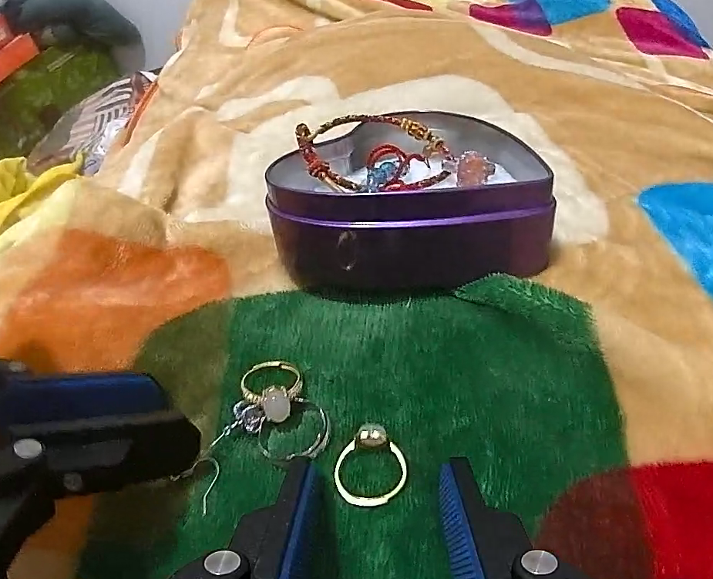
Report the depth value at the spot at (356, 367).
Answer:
14.2 centimeters.
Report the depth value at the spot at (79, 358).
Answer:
14.0 centimeters.
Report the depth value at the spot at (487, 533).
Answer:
8.0 centimeters.
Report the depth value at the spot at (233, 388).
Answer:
14.6 centimeters.
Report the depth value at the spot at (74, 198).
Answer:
21.2 centimeters.
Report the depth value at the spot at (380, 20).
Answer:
33.8 centimeters.
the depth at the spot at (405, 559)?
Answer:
9.6 centimeters.
